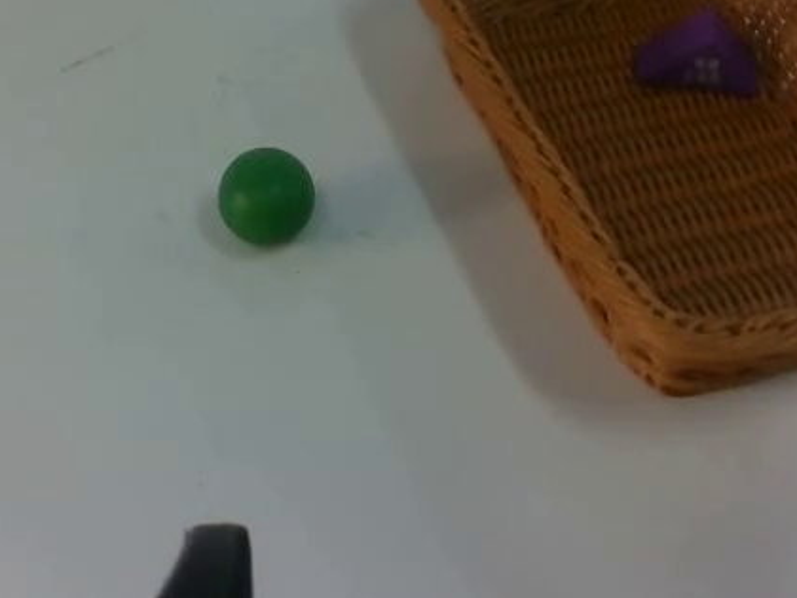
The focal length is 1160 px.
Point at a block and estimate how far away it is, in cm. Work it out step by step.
Pixel: (699, 54)
Edges: (694, 88), (702, 8)
Size in the image = √((702 − 694)² + (88 − 8)²) = 80 px
True size ≈ 4.0 cm
Depth = focal length × true size / size in the image = 1160 × 4.0 / 80 = 58.0 cm
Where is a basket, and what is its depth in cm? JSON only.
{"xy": [522, 162], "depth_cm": 50.0}
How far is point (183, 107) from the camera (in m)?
0.606
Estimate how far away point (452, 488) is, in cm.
45.4
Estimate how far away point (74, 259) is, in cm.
53.5
